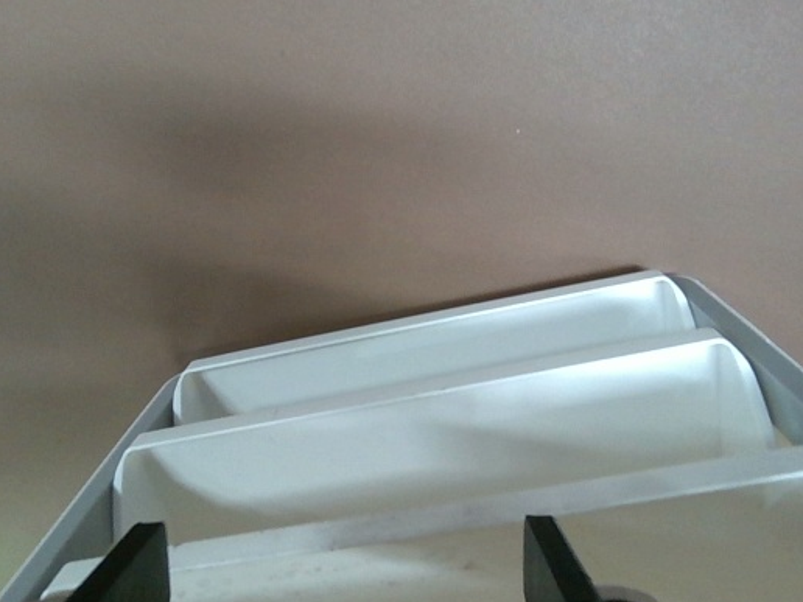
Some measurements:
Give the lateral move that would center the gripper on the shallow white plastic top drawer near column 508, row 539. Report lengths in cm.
4.6cm right.
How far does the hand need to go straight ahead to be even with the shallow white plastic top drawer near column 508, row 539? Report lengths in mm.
About 12mm.
